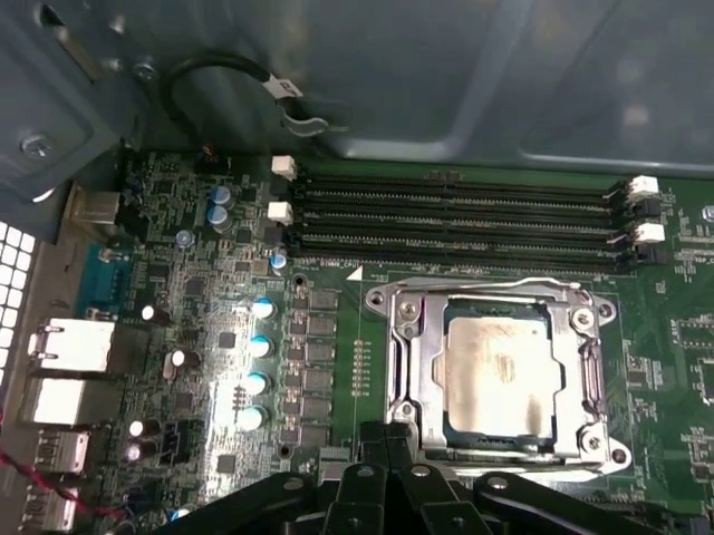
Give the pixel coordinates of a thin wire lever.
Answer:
(480,285)

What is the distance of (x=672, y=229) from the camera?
0.628 ft

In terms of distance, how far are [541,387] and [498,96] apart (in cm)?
10.8

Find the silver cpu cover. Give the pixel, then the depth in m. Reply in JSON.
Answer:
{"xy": [421, 372], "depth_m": 0.168}

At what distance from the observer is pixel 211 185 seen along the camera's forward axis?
0.19 m

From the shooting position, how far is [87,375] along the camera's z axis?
0.490 feet

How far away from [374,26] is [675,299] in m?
0.16

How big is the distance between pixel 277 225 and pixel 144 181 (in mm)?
65

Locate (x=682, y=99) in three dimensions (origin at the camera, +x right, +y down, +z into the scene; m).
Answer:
(0.113, -0.060, 0.151)

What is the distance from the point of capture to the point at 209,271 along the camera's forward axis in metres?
0.18

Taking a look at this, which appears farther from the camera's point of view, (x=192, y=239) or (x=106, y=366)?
(x=192, y=239)

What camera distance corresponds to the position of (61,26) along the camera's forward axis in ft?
0.37

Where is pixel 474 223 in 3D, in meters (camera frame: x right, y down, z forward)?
(0.051, -0.021, 0.189)

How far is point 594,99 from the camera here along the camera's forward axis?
15.3 cm

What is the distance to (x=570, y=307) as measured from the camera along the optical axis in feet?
0.58

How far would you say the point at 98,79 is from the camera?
0.13 metres

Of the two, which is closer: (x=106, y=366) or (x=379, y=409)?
(x=106, y=366)

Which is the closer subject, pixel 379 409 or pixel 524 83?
pixel 524 83

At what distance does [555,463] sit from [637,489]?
34 millimetres
